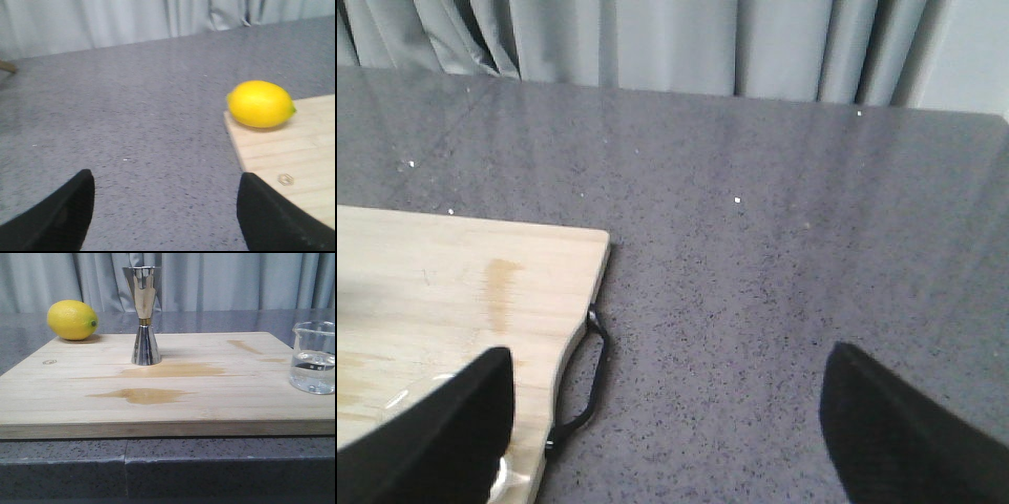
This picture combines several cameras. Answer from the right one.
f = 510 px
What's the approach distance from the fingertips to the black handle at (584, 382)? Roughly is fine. 19 cm.
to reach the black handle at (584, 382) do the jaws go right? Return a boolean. False
